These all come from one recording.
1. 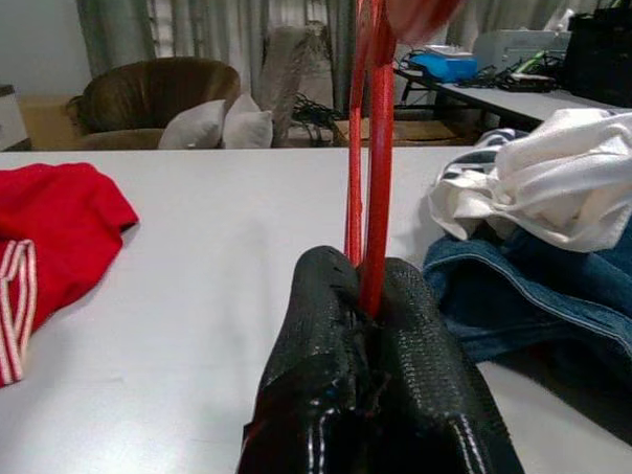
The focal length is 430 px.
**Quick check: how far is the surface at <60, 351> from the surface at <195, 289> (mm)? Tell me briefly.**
My estimate is 100 mm.

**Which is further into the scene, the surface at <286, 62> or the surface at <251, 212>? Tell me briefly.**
The farther one is the surface at <286, 62>.

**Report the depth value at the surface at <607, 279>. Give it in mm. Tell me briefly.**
Around 237 mm.

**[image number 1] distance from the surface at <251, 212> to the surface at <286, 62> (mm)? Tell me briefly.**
roughly 961 mm

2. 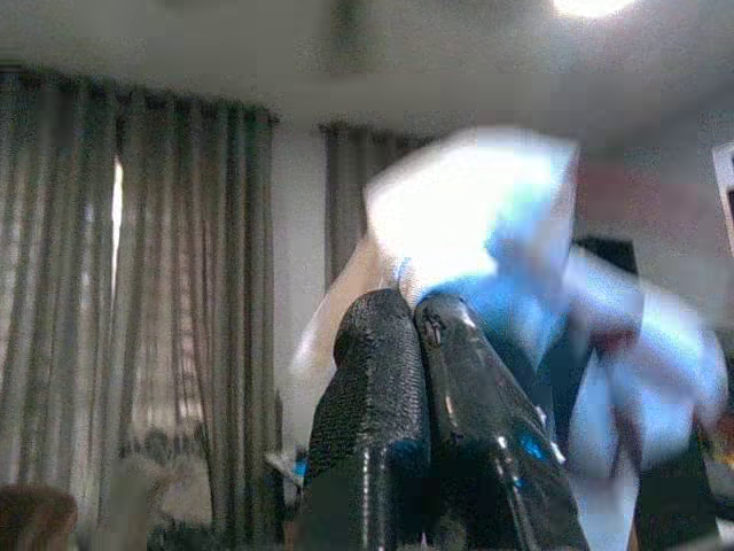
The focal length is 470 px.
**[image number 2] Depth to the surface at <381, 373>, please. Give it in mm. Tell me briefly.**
Maybe 64 mm.

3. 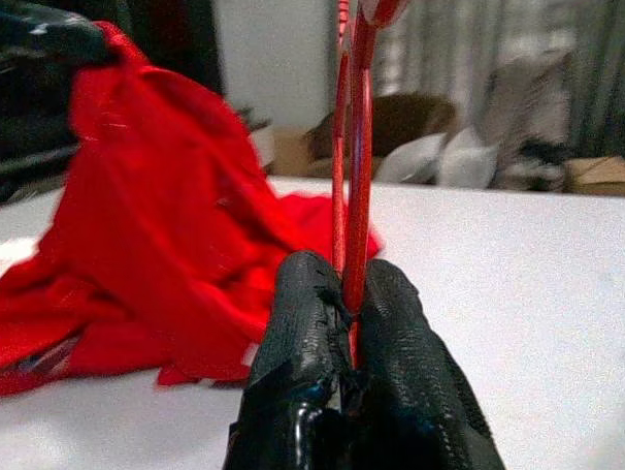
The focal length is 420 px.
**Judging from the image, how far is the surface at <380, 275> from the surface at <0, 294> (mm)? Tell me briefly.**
My estimate is 364 mm.

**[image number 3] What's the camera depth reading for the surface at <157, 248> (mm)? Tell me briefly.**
Estimated at 272 mm.

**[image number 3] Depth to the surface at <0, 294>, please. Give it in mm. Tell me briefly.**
Close to 329 mm.

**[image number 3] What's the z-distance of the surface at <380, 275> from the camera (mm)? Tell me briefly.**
The depth is 81 mm.

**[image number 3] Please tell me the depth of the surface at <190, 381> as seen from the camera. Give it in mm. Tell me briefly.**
It's 309 mm away.

